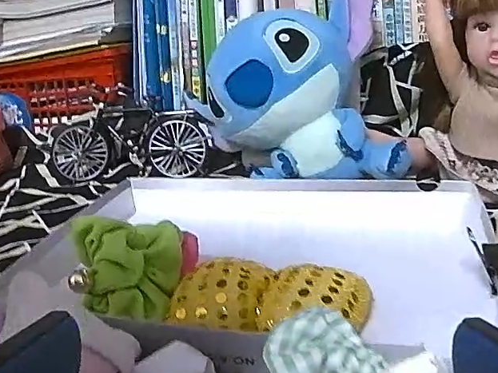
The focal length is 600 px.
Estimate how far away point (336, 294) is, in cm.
31.9
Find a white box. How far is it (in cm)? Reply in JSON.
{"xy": [320, 218], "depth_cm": 48.6}
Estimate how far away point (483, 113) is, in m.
0.506
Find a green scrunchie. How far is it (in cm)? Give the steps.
Location: (128, 262)
Edges: (82, 265), (183, 273)
Apparent size = sqrt((183 - 82)**2 + (273 - 265)**2) = 101 px
Physical size ~ 6.1 cm
Distance from the camera = focal length * physical size / apparent size = 600 * 6.1 / 101 = 36.2 cm
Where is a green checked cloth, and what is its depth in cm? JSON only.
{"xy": [336, 362], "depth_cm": 20.8}
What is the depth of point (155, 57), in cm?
66.9
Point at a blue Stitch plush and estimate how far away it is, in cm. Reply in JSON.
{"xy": [288, 90], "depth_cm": 52.3}
